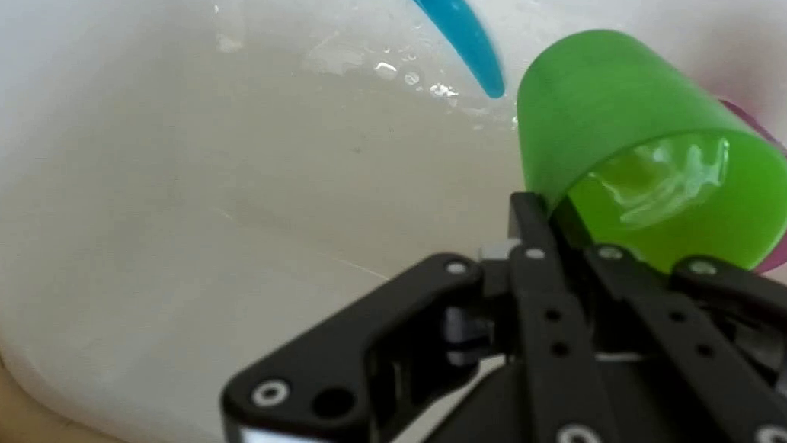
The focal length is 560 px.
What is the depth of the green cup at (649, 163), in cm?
18.2
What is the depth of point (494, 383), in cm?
9.0
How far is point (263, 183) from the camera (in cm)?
42.6
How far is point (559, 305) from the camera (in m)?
0.100
